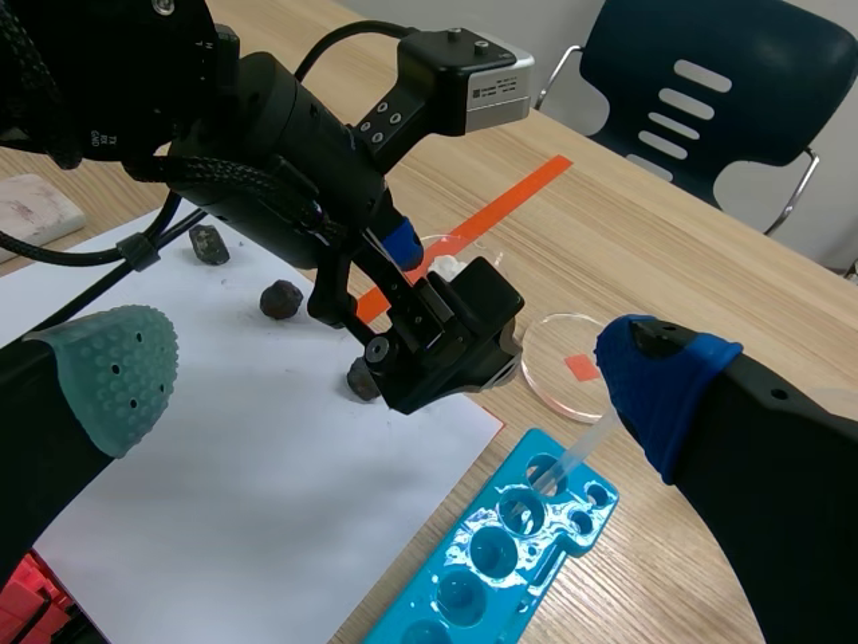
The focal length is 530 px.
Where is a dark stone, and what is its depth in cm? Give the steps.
Position in the image: (282, 301)
Edges: (266, 315), (296, 285)
Apparent span = √((296 − 266)² + (315 − 285)²) = 42 px
Real span ≈ 2.7 cm
Distance from the camera = focal length × real span ÷ apparent span = 530 × 2.7 ÷ 42 = 34.1 cm
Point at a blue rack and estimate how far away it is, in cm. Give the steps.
Position in the image: (477, 589)
Edges: (449, 533), (539, 603)
Apparent span = √((539 − 449)² + (603 − 533)²) = 114 px
Real span ≈ 5.5 cm
Distance from the camera = focal length × real span ÷ apparent span = 530 × 5.5 ÷ 114 = 25.6 cm
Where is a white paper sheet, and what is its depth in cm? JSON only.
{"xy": [248, 523], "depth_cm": 27.0}
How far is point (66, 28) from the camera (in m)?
0.123
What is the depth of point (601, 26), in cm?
101.1
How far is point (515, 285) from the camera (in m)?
0.420
